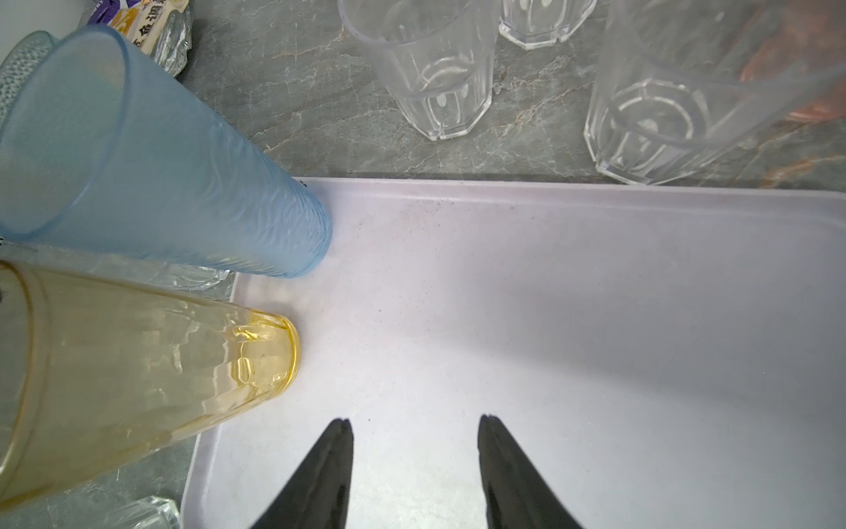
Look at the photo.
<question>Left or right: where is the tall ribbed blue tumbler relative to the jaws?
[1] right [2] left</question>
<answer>[2]</answer>
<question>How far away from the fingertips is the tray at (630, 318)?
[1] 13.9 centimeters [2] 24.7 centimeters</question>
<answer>[1]</answer>
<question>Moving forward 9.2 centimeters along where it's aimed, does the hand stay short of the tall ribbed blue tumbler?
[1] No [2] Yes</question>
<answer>[1]</answer>
